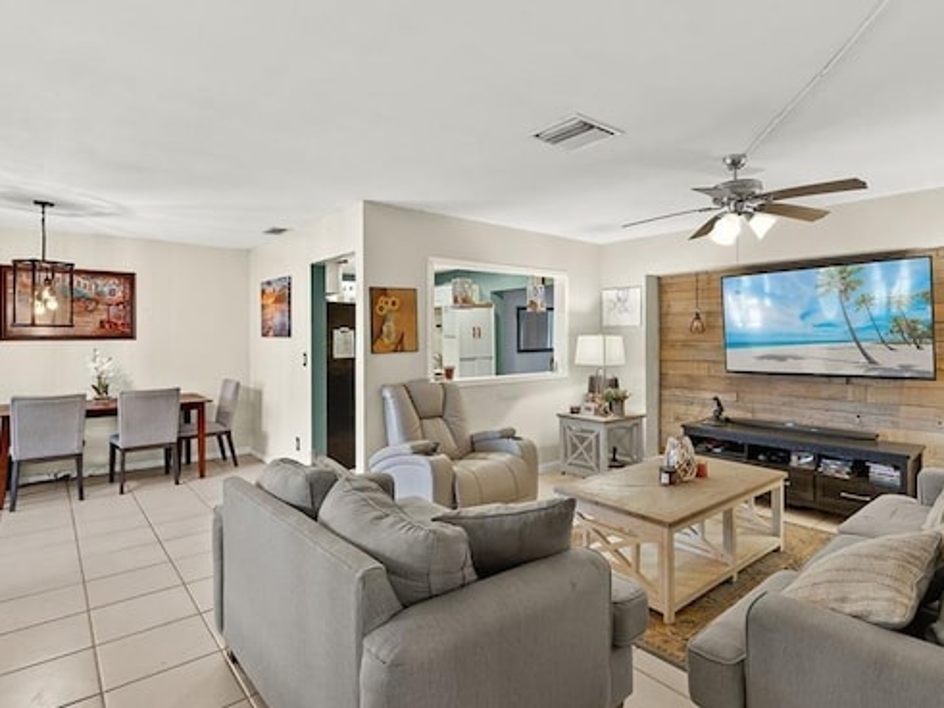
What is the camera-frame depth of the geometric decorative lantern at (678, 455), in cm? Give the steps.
Edges: (680, 434), (680, 482)
True size across the line of sight ~ 28.1 cm
Size in the image = 482 - 434 = 48 px
Focal length ~ 540 px
Distance = focal length * true size / size in the image = 540 * 28.1 / 48 = 316.1 cm
